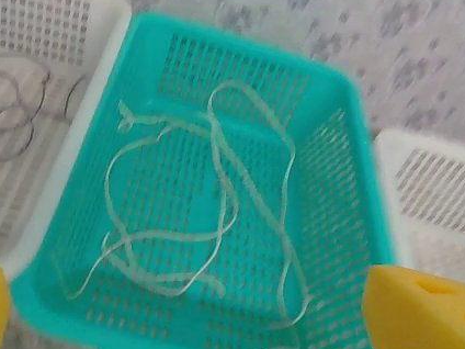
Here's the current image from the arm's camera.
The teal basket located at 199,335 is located 0.294 meters from the end effector's fingertips.
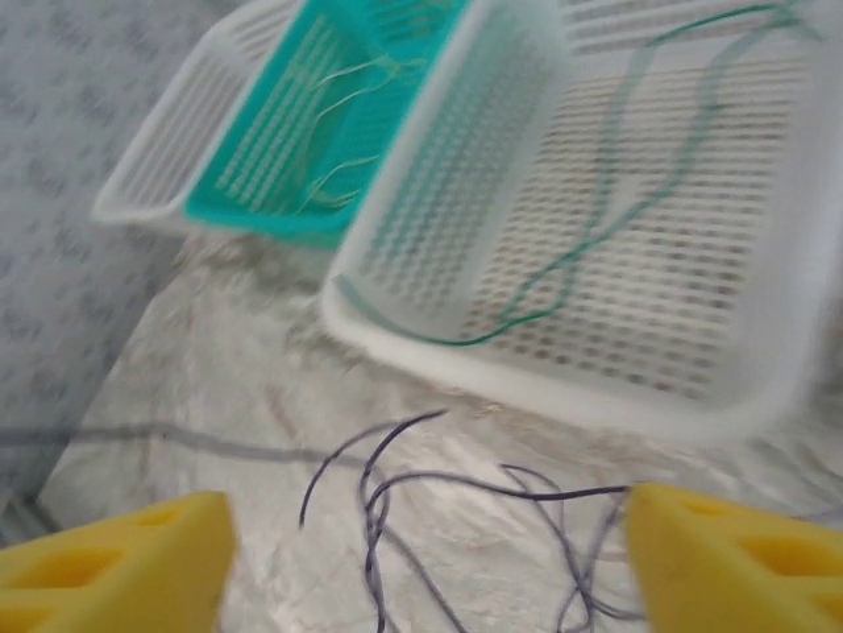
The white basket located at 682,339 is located 0.260 meters from the end effector's fingertips.
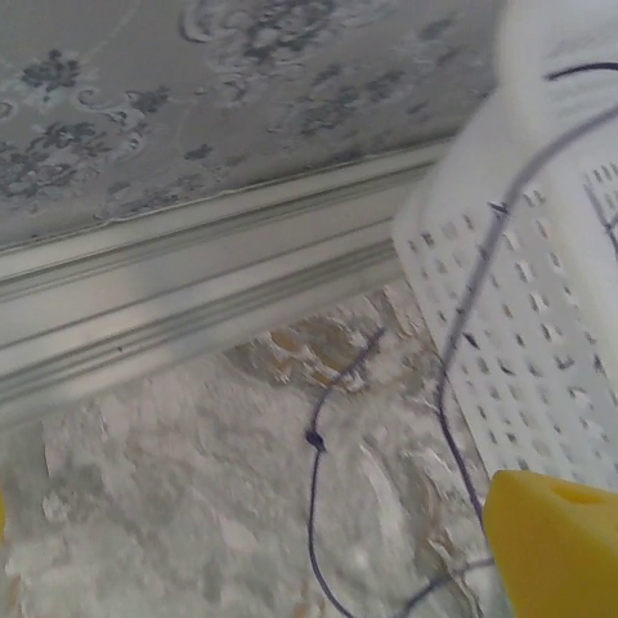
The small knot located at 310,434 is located 0.109 meters from the end effector's fingertips.
